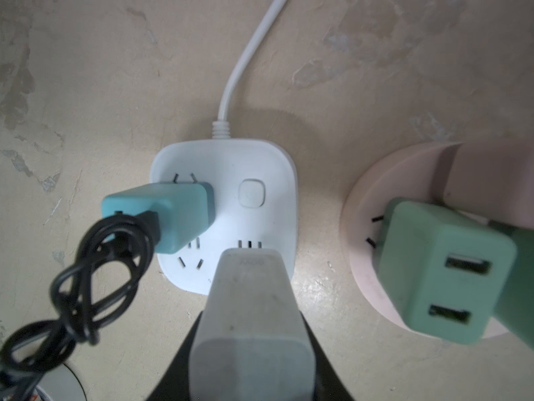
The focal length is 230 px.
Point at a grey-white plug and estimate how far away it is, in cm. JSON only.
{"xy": [250, 305], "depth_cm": 6.8}
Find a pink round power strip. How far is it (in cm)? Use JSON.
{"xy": [362, 215], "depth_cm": 12.3}
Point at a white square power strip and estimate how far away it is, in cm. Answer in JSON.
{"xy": [265, 166], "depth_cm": 13.0}
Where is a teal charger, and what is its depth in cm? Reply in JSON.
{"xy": [171, 215], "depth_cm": 9.9}
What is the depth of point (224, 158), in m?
0.135
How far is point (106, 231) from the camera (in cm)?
7.8
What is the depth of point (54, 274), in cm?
23.3
